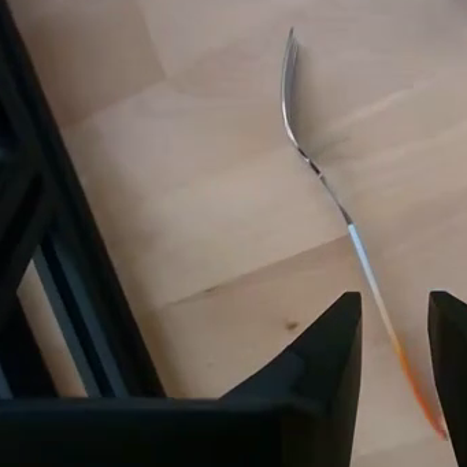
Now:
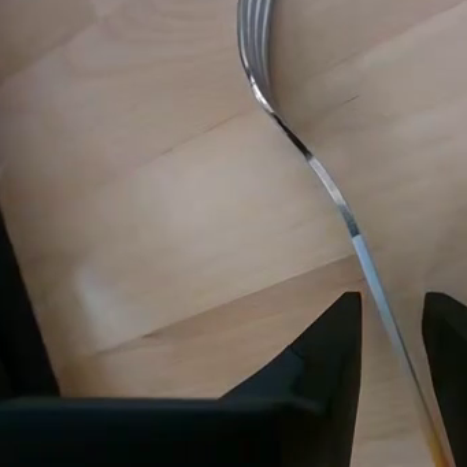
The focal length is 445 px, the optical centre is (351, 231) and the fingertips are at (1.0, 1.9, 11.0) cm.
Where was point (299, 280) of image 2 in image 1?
[310, 252]
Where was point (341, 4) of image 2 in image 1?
[339, 81]
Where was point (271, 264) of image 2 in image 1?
[292, 242]
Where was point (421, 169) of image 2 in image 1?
[389, 183]
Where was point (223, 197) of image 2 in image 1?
[260, 199]
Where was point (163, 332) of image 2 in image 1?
[217, 287]
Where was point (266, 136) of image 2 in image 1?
[290, 159]
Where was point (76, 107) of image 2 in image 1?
[150, 136]
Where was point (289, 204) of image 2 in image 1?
[304, 204]
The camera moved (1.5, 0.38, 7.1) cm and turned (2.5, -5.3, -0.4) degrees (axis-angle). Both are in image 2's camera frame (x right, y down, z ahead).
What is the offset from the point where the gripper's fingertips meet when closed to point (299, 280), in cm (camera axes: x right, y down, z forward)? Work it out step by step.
Match in image 1: (310, 252)
Lens distortion: small
Without the rotation = (310, 252) rotated by (-2.5, 5.3, 0.4) degrees = (351, 271)
Disparity in x = 351 - 299 = 52 px
Pixels from centre = 351 - 351 = 0 px
Depth = (focal length * move right - pixels from centre * move ahead) / disparity = (445 * 1.5 - 0 * 7.1) / 52 = (667.5 - 0) / 52 = 667.5 / 52 = 12.8 cm
Right of the camera = (x - centre x) * depth / focal length = (299 - 351) * 12.8 / 445 = -1.5 cm
Down from the camera = (y - centre y) * depth / focal length = (280 - 231) * 12.8 / 445 = 1.4 cm
From the fingertips = (right, down, depth) - fingertips = (-1.5, 1.4, 12.8) - (1.0, 1.9, 11.0) = (-2.5, -0.5, 1.8) cm
Between the fingers? no
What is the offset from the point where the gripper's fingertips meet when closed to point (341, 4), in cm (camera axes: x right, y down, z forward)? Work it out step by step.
Match in image 1: (339, 81)
Lens distortion: small
Without the rotation = (339, 81) rotated by (-2.5, 5.3, 0.4) degrees = (381, 102)
Disparity in y = 102 - 4 = 98 px
Pixels from centre = 102 - 231 = -129 px
Depth = (focal length * move down - pixels from centre * move ahead) / disparity = (445 * 0.38 - (-129) * 7.1) / 98 = (169.1 - (-915.9)) / 98 = 1085 / 98 = 11.1 cm
Right of the camera = (x - centre x) * depth / focal length = (341 - 351) * 11.1 / 445 = -0.2 cm
Down from the camera = (y - centre y) * depth / focal length = (4 - 231) * 11.1 / 445 = -5.7 cm
From the fingertips = (right, down, depth) - fingertips = (-0.2, -5.7, 11.1) - (1.0, 1.9, 11.0) = (-1.2, -7.6, 0.1) cm
Between the fingers? no
